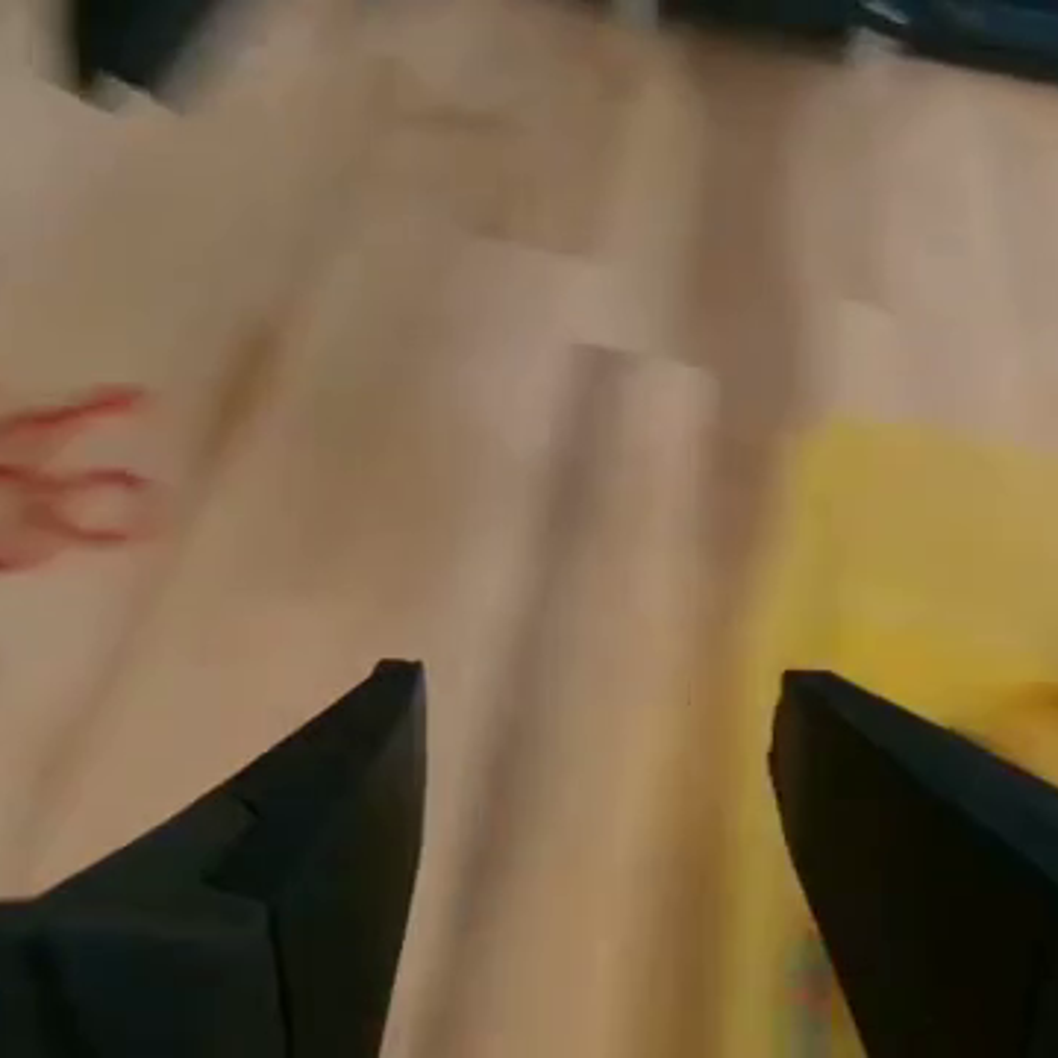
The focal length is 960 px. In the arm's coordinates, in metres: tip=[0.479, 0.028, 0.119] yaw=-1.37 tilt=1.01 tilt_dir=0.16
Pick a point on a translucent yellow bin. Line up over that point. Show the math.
Translucent yellow bin: at (1009, 583)
Spot straight below the gripper: (528, 957)
Error right in the image ≈ 0.136 m
Error up in the image ≈ 0.102 m
Image right, in the arm's axes = (cos(yaw), sin(yaw)) = (cos(-1.37), sin(-1.37)) = (0.199, -0.980)
Image up, in the arm's axes = (-sin(yaw), cos(yaw)) = (0.980, 0.199)
Move = error right · image right + error up · image up = 0.136 · (0.199, -0.980) + 0.102 · (0.980, 0.199) = (0.127, -0.113) m
Target = tip + move = (0.479, 0.028) + (0.127, -0.113) = (0.606, -0.085) m
Distance to move = √(0.127² + (-0.113)²) = 0.170 m
Lined up already (within 0.02 m)? 0.170 ≥ 0.02, so no
